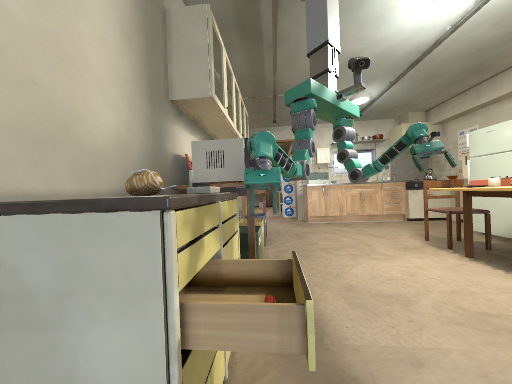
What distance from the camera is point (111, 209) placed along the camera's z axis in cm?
38.3

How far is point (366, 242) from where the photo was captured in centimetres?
245.8

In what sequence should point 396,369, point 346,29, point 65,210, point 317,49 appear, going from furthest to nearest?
point 346,29 > point 317,49 > point 396,369 > point 65,210

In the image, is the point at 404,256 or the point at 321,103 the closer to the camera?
the point at 321,103

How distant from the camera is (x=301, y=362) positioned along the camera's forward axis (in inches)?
31.01

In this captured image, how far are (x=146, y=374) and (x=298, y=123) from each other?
3.566ft

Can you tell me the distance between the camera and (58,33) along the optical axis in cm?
60.5

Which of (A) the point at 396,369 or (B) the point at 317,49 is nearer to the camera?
(A) the point at 396,369

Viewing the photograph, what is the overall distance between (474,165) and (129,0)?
160.33 inches

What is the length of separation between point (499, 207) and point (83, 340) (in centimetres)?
391.7

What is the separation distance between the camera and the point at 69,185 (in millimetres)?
621

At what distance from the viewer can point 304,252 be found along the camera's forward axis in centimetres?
216.0

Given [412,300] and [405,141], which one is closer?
[405,141]

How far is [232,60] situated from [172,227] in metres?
2.44

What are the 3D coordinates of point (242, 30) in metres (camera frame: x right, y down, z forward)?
(-0.129, -1.542, 1.801)

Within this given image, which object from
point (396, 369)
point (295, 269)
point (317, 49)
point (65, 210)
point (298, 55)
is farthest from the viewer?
point (298, 55)

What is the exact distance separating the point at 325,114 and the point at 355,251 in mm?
1616

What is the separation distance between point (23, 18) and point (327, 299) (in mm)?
1764

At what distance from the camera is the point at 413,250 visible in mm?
2090

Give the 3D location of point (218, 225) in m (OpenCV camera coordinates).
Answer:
(-0.142, 0.127, 0.715)

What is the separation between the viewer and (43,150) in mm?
554

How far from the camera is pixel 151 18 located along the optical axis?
3.579ft

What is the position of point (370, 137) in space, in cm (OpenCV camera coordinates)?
(255.8, -121.7, 421.5)
